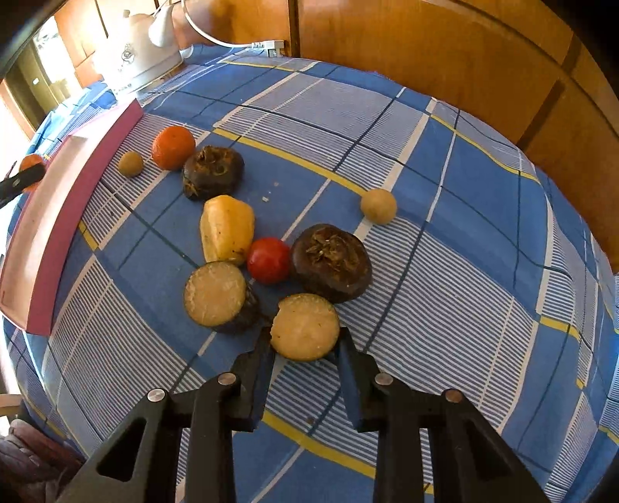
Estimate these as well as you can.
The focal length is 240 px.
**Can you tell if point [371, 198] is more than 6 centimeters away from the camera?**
Yes

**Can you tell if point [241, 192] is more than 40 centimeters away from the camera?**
No

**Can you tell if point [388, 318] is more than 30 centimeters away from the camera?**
No

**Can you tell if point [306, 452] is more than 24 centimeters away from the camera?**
No

